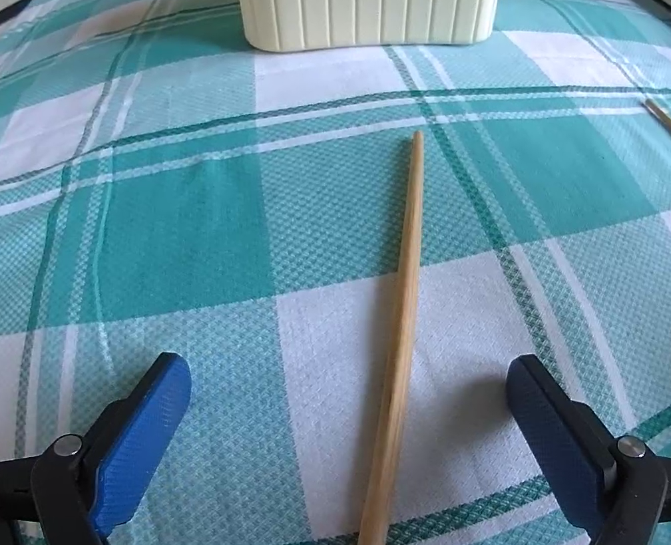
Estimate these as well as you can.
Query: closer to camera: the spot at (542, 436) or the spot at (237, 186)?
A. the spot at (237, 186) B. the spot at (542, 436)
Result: B
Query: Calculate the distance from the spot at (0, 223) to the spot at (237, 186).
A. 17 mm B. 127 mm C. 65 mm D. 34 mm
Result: B
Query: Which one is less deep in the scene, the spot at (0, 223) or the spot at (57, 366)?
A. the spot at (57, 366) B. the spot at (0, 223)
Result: A
